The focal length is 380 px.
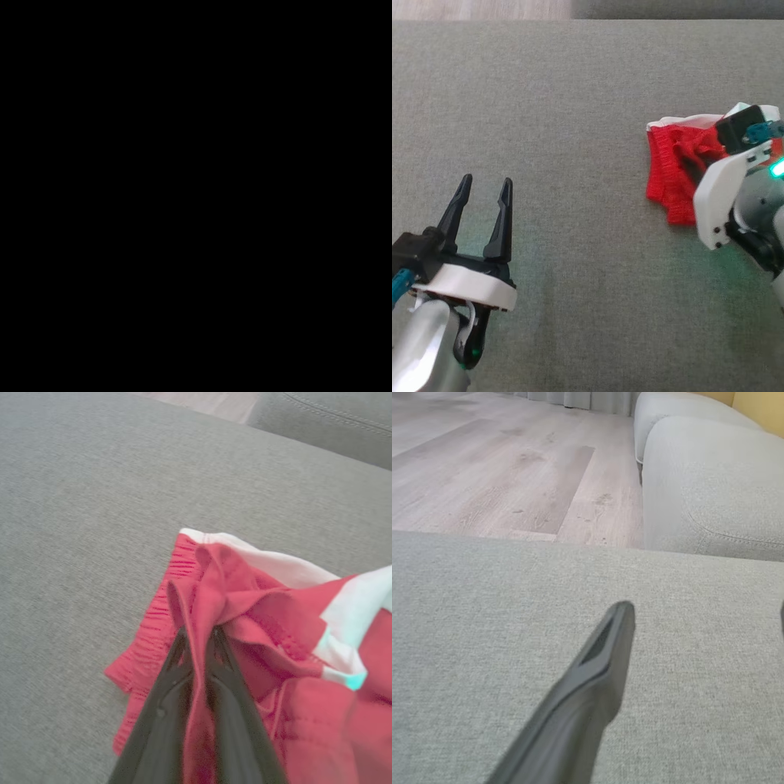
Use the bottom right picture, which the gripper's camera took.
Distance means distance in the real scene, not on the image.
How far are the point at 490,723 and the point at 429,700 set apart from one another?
3.4cm

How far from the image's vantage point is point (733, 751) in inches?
6.77

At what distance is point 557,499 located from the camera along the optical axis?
149.5 cm

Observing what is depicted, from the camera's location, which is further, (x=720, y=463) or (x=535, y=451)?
(x=535, y=451)

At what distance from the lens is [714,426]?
123.9cm

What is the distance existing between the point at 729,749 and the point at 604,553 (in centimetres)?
23.6

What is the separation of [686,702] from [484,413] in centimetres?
282.9

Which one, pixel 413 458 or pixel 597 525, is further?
pixel 413 458

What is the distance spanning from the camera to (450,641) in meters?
0.248

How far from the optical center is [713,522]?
0.551 metres

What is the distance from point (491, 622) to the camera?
0.262 m

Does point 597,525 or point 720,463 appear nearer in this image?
point 720,463

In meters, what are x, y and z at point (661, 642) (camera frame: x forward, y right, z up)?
(0.241, 0.046, -0.036)

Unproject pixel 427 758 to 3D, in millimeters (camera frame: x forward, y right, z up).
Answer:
(183, -65, -72)

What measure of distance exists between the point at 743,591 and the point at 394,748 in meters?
0.248

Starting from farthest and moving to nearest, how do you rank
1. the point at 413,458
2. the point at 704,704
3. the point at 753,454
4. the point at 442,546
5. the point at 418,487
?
the point at 413,458, the point at 418,487, the point at 753,454, the point at 442,546, the point at 704,704

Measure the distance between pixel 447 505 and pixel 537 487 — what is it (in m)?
0.345

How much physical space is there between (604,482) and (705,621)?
1547mm

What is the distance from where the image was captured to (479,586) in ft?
0.992

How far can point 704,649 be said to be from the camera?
235mm

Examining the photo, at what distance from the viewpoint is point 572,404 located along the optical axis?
3377 mm

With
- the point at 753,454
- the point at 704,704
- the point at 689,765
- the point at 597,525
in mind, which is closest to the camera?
the point at 689,765

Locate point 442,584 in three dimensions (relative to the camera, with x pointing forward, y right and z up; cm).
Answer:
(30.7, -9.8, 0.3)
